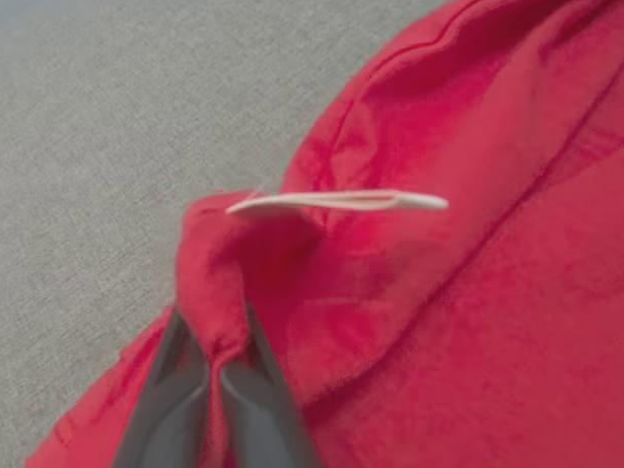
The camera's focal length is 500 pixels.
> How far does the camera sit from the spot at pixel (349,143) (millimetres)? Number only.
134
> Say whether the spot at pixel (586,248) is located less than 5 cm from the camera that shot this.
Nope
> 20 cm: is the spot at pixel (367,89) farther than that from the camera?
Nope
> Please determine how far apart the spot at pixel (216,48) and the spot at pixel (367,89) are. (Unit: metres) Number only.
0.099
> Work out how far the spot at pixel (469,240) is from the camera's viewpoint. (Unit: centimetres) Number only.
12.4
